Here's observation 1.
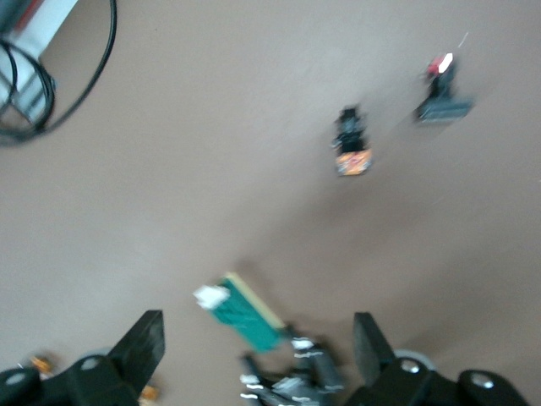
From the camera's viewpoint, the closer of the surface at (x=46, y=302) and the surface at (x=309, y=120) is the surface at (x=309, y=120).
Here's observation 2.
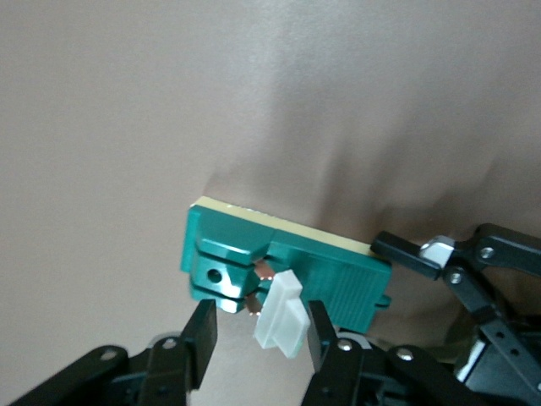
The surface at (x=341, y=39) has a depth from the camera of 16.8 centimetres.
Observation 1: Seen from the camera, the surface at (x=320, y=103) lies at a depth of 39.2 centimetres.
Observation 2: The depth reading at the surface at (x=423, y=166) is 17.9 centimetres.
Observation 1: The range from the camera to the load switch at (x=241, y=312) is 44.2 centimetres.
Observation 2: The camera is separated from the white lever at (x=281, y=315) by 15.1 centimetres.
